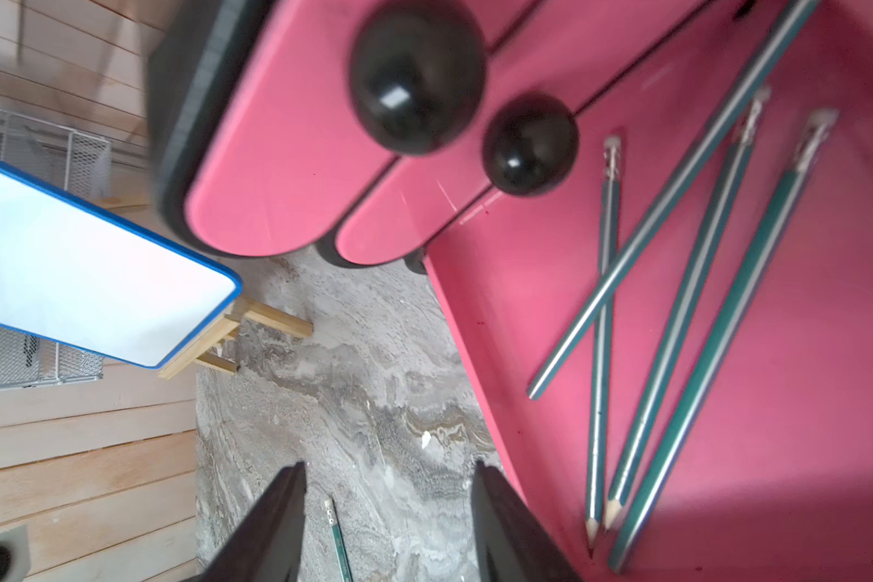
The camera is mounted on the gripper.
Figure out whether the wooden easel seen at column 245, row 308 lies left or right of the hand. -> left
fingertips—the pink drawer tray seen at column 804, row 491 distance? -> around 16cm
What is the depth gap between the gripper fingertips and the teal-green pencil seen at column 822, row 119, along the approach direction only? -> around 7cm
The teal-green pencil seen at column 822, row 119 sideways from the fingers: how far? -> right 15cm
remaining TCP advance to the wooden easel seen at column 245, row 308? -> around 21cm
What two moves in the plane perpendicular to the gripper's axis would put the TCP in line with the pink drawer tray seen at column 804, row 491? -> right 15cm, down 4cm
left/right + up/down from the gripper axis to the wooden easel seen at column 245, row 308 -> left 13cm, down 8cm
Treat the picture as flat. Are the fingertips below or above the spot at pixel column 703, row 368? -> below
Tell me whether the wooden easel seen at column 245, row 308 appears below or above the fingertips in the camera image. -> above
